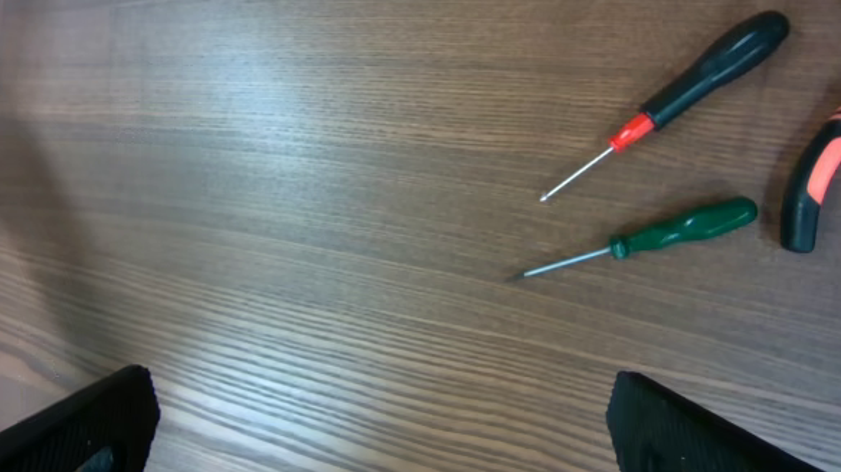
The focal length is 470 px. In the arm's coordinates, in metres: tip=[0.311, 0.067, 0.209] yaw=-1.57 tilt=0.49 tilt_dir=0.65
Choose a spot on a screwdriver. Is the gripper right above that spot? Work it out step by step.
Screwdriver: at (742, 48)
Going straight down, the gripper lands at: (488, 260)
Error right in the image ≈ 0.130 m
Error up in the image ≈ 0.120 m
Image right, in the arm's axes = (cos(yaw), sin(yaw)) = (cos(-1.57), sin(-1.57)) = (0.001, -1.000)
Image up, in the arm's axes = (-sin(yaw), cos(yaw)) = (1.000, 0.001)
Move = error right × image right + error up × image up = 0.130 × (0.001, -1.000) + 0.120 × (1.000, 0.001) = (0.120, -0.130) m
New position = tip + move = (0.311, 0.067) + (0.120, -0.130) = (0.431, -0.063) m
Distance to move = √(0.120² + (-0.130)²) = 0.177 m
Lined up (within 0.02 m)? 0.177 ≥ 0.02, so no
